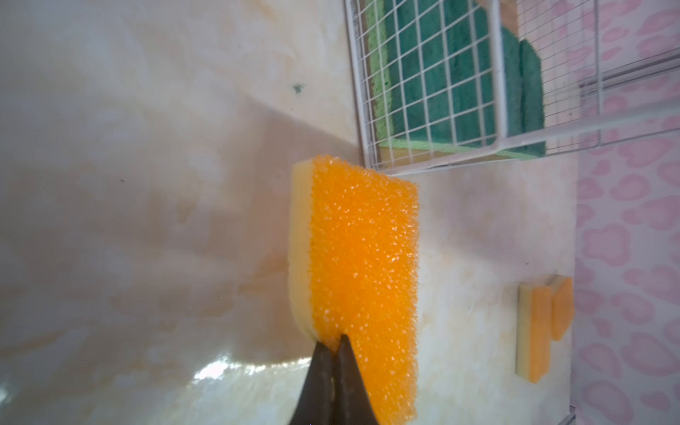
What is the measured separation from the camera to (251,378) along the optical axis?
12.1cm

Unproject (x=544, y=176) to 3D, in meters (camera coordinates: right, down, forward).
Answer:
(0.375, -0.059, 0.418)

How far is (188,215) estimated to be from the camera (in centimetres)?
10.6

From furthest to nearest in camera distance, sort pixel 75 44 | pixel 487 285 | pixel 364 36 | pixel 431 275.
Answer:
pixel 487 285, pixel 431 275, pixel 364 36, pixel 75 44

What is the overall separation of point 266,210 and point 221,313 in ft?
0.17

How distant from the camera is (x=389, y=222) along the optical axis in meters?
0.11

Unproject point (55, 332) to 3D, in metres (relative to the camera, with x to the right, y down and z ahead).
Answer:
(-0.096, 0.039, 0.083)

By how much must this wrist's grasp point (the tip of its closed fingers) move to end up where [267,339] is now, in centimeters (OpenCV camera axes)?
(-3.3, 1.2, 3.2)

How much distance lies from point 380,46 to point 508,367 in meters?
0.39

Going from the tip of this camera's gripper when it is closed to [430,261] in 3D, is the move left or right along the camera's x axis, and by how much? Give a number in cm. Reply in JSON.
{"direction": "right", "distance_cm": 9.0}

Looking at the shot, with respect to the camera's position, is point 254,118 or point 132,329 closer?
point 132,329

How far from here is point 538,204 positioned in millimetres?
397

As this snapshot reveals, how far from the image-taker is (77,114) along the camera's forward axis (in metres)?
0.09

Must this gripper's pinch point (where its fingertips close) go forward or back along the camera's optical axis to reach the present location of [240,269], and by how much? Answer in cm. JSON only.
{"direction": "forward", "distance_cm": 2.5}

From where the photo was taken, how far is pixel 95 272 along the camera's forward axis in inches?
3.49

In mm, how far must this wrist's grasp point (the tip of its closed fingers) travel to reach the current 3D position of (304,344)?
52

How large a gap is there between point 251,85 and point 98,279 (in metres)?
0.10

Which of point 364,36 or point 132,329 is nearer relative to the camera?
point 132,329

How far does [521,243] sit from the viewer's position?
1.142ft

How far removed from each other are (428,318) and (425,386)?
0.05 metres

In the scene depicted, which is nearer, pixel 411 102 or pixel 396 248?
pixel 396 248

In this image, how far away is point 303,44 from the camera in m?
0.14

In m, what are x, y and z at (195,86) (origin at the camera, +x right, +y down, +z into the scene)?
(-0.062, -0.054, 0.109)

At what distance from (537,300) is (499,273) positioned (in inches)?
3.44

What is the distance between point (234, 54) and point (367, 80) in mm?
81

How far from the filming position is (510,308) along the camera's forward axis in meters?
0.32

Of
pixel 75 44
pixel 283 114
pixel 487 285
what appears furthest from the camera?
pixel 487 285
